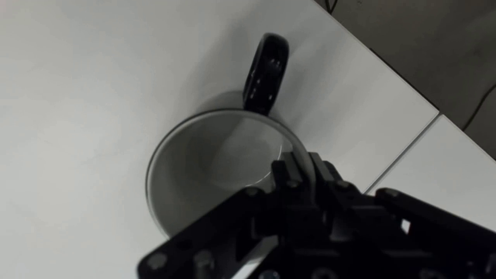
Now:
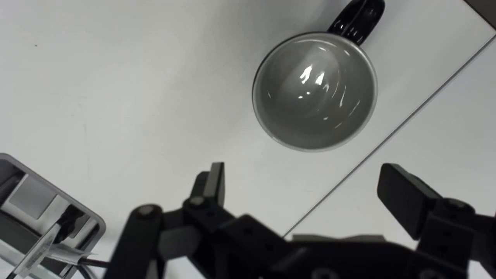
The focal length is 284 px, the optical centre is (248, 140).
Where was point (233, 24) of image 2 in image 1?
[145, 96]
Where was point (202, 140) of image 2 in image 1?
[110, 232]
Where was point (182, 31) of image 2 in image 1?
[83, 102]
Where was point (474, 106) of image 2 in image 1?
[425, 189]
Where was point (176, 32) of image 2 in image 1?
[75, 103]
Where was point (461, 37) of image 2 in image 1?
[404, 116]
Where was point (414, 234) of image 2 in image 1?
on the gripper
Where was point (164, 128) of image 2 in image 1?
[60, 217]
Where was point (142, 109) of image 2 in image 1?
[32, 195]
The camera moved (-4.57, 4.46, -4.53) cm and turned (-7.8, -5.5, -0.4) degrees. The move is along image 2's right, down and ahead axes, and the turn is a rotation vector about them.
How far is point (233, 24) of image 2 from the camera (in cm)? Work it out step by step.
In image 1: (145, 96)
Lens distortion: small
Corrected for the turn = (145, 96) rotated by (7.8, 5.5, 0.4) degrees = (173, 57)
Disparity in x = 173 - 233 = -60 px
Pixels from centre = 173 - 248 = -75 px
Depth = (focal length * move right - pixels from centre * move ahead) / disparity = (284 * (-4.57) - (-75) * (-4.53)) / (-60) = (-1297.88 - 339.75) / (-60) = -1637.63 / (-60) = 27.3 cm
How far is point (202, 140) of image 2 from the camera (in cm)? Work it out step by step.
In image 1: (110, 232)
Lens distortion: small
Corrected for the turn = (110, 232) rotated by (7.8, 5.5, 0.4) degrees = (146, 187)
Disparity in x = 146 - 202 = -56 px
Pixels from centre = 146 - 248 = -102 px
Depth = (focal length * move right - pixels from centre * move ahead) / disparity = (284 * (-4.57) - (-102) * (-4.53)) / (-56) = (-1297.88 - 462.06) / (-56) = -1759.94 / (-56) = 31.4 cm
